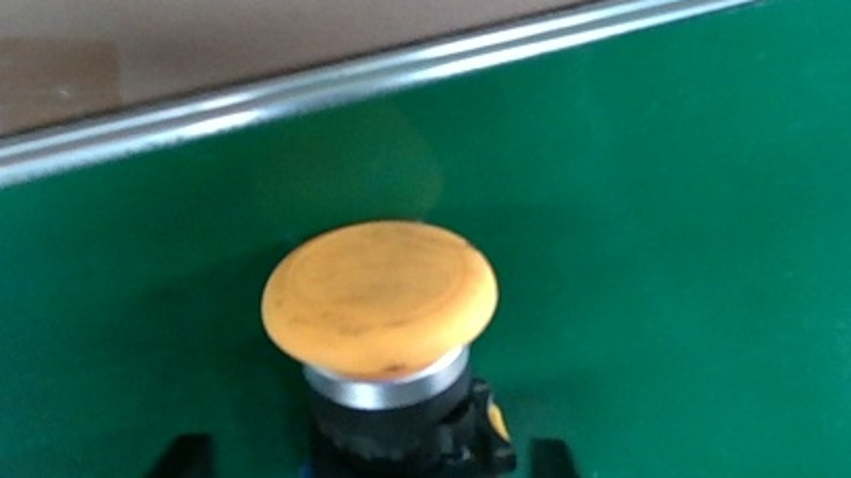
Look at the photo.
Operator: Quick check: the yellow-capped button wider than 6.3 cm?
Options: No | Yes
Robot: No
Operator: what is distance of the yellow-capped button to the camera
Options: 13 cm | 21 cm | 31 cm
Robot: 13 cm
